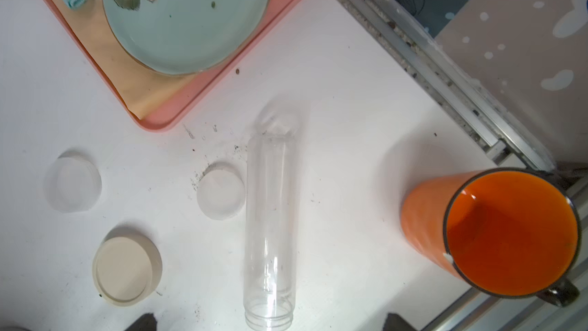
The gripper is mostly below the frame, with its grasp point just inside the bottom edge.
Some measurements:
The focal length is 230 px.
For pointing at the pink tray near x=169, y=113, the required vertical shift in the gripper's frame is up.
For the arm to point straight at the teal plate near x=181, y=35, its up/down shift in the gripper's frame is 122 millimeters up.
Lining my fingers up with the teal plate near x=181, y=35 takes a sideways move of 103 millimeters left.
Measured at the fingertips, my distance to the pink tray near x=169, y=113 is 262 millimeters.
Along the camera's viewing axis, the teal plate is 266 millimeters out.
